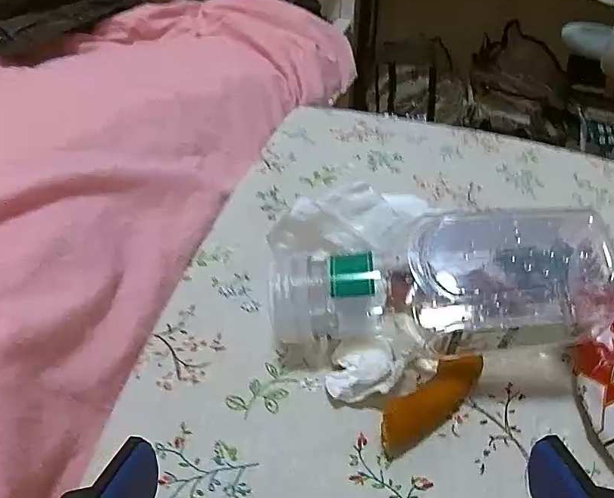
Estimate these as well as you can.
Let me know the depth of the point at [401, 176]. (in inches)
About 14.7 inches.
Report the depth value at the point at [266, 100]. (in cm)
About 47.8 centimeters from the camera.
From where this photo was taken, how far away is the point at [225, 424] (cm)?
Roughly 19.4 centimeters from the viewpoint.
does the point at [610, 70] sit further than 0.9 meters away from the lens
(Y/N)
N.
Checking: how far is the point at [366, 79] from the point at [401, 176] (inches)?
About 46.3 inches apart.
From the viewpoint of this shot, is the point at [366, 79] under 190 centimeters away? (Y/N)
Y.
